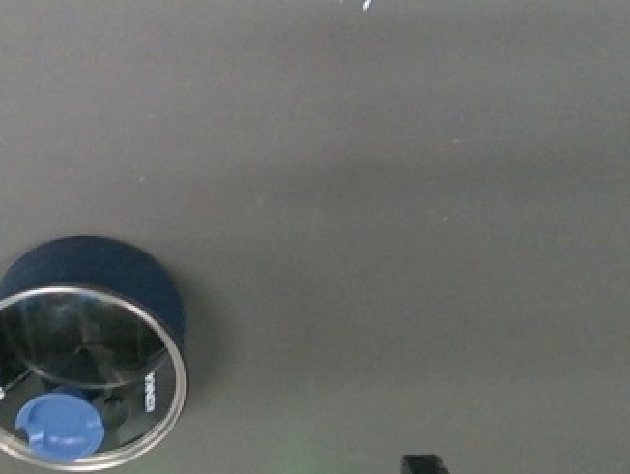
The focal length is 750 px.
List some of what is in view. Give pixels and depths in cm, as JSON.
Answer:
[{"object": "dark saucepan", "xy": [76, 364], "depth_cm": 54.3}]

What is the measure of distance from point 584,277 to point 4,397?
47.9 centimetres

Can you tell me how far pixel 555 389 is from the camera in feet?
2.332

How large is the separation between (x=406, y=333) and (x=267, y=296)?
0.419 feet

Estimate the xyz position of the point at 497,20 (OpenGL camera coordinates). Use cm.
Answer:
(12.7, 15.2, -53.9)

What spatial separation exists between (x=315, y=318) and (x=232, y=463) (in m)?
0.180

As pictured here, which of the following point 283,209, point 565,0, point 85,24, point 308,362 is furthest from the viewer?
point 308,362

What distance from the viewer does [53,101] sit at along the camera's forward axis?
52.7 centimetres

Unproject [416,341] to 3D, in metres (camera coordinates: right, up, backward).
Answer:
(0.087, -0.091, -0.667)

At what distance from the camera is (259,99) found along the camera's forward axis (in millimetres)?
546

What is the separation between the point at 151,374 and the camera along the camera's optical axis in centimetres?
55.3

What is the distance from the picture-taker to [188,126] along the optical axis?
54.9 cm

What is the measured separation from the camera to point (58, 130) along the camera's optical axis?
1.764 ft

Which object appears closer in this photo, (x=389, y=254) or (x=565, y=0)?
(x=565, y=0)

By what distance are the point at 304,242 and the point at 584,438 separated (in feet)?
1.149

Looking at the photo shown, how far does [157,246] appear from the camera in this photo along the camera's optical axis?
0.594 metres

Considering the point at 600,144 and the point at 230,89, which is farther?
the point at 600,144

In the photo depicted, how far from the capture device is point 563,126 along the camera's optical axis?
0.584 metres
